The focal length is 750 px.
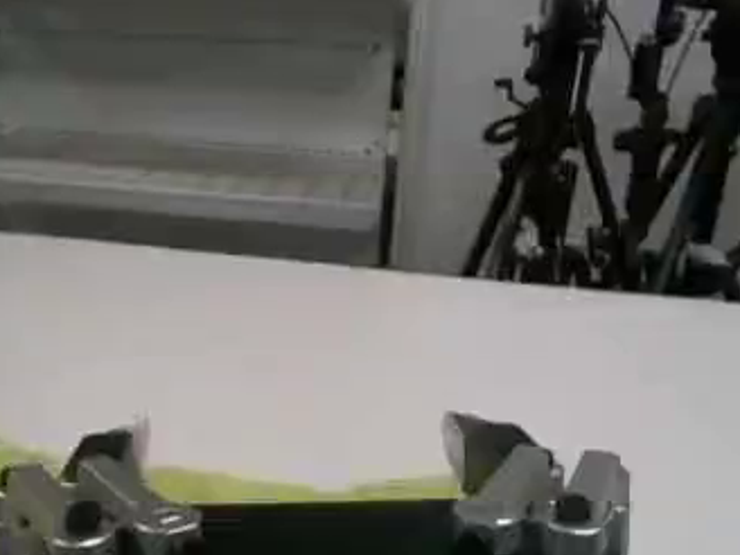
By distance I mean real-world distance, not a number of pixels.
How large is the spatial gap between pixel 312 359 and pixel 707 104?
3.211ft

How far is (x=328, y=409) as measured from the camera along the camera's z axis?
1.496 feet

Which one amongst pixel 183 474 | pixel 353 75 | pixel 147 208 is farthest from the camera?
pixel 353 75

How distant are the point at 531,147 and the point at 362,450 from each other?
0.862m

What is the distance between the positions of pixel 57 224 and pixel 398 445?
1343 millimetres

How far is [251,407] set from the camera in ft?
1.477

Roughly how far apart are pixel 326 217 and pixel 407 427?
724 mm

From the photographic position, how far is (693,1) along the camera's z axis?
114.9cm

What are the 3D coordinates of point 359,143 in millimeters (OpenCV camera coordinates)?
(-25, -266, 1493)

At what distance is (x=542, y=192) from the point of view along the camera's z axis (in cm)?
112.7

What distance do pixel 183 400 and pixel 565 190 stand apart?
80.6cm

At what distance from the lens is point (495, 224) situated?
143.3 cm

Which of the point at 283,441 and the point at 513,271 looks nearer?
the point at 283,441

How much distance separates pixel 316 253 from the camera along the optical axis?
153.5 centimetres

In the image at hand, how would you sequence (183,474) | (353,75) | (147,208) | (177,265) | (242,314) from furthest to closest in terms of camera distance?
(353,75)
(147,208)
(177,265)
(242,314)
(183,474)

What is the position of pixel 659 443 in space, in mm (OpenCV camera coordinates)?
(167, 96, 454)

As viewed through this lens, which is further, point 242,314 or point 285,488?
point 242,314

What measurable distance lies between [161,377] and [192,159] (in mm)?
983

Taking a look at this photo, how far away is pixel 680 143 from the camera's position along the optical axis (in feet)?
3.958

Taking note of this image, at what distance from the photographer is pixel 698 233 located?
1.293 metres

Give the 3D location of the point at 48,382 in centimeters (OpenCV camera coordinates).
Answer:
(-20.5, 6.7, 45.5)

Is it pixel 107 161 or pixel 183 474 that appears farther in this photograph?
pixel 107 161

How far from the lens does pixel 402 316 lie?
0.602m
